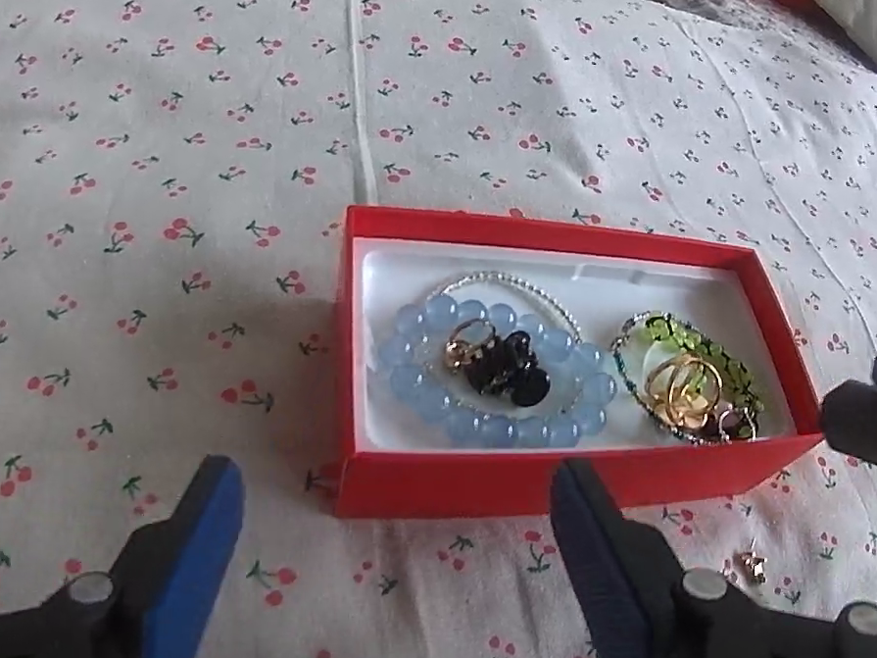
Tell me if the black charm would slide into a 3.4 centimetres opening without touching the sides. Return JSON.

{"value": true}

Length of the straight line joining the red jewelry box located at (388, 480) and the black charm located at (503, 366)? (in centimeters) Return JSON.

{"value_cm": 5.0}

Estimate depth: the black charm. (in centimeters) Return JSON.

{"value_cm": 18.3}

